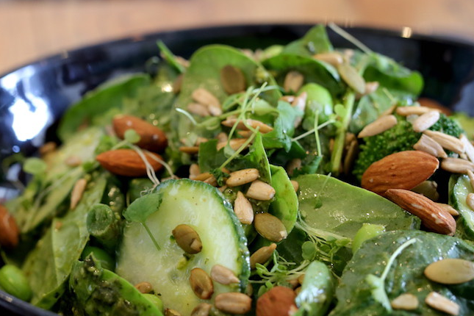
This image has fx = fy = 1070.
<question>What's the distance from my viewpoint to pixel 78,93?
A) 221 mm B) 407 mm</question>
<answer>B</answer>
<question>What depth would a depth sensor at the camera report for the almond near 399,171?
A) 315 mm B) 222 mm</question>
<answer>A</answer>
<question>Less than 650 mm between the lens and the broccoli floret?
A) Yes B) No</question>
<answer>A</answer>
